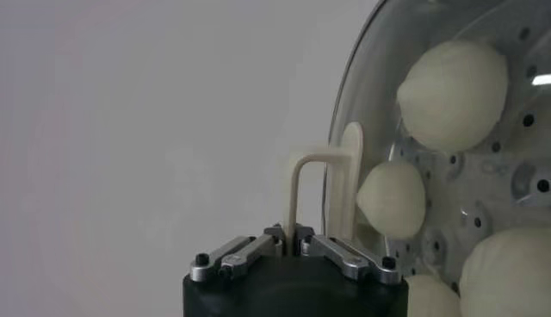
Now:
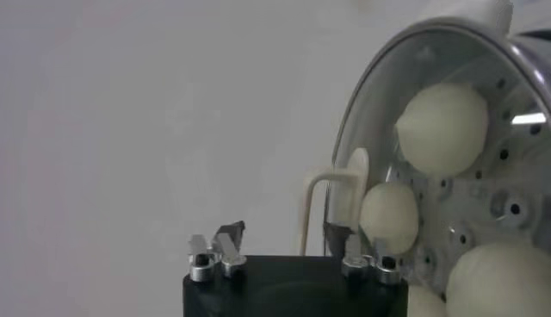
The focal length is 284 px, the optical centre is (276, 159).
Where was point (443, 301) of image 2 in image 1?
[456, 294]
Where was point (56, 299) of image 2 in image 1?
[54, 295]
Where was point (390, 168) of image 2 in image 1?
[393, 145]
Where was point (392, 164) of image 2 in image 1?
[394, 140]
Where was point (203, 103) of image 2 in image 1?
[190, 85]
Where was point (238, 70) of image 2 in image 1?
[226, 46]
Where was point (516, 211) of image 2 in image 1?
[545, 188]
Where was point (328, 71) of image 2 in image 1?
[323, 43]
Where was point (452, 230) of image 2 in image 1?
[464, 213]
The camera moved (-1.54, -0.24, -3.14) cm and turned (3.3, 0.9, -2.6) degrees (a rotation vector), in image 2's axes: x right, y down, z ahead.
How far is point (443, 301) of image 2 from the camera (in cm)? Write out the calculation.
Match in image 1: (456, 294)
Lens distortion: small
Without the rotation = (456, 294) rotated by (-3.3, -0.9, 2.6) degrees = (448, 321)
Disparity in y = 321 - 301 = 20 px
Pixels from centre = 321 - 159 = 162 px
Depth = (focal length * move down - pixels from centre * move ahead) / disparity = (284 * (-0.24) - 162 * (-3.14)) / 20 = (-68.16 - (-508.68)) / 20 = 440.52 / 20 = 22.0 cm
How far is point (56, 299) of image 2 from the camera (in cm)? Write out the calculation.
Match in image 1: (54, 295)
Lens distortion: small
Without the rotation = (54, 295) rotated by (-3.3, -0.9, 2.6) degrees = (33, 307)
Disparity in x = 33 - 56 = -23 px
Pixels from centre = 33 - 276 = -243 px
Depth = (focal length * move right - pixels from centre * move ahead) / disparity = (284 * (-1.54) - (-243) * (-3.14)) / (-23) = (-437.36 - 763.02) / (-23) = -1200.38 / (-23) = 52.2 cm
